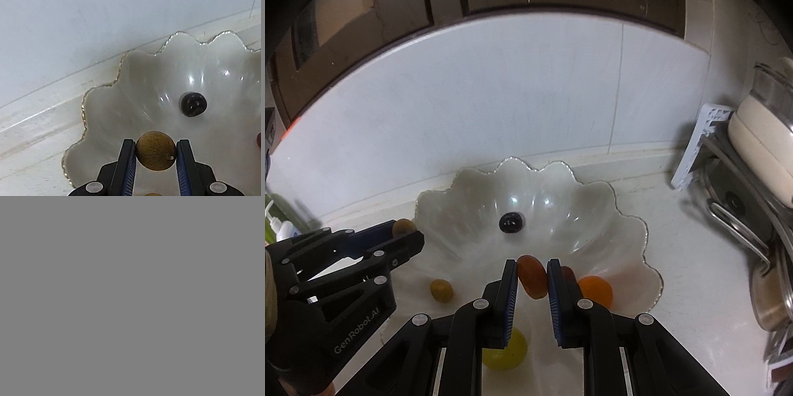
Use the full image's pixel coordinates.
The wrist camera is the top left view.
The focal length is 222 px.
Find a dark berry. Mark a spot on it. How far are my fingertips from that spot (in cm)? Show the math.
Where the fingertips would meet: at (155, 146), depth ≈ 13.1 cm
Dark berry: at (194, 103), depth ≈ 24.3 cm
Forward = object depth - fingertip depth = 24.3 - 13.1 = 11.2 cm
Right of the fingertips ≈ 4.3 cm
Down from the fingertips ≈ -1.9 cm
Straight-line distance = sqrt(forward^2 + right^2 + down^2) = sqrt(11.2^2 + 4.3^2 + (-1.9)^2) = 12.1 cm
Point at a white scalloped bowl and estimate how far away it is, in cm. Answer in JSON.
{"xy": [248, 75], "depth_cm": 25.7}
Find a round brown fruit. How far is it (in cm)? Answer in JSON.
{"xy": [156, 151], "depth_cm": 11.7}
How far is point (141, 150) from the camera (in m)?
0.118
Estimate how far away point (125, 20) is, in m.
0.214
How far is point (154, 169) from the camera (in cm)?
11.8
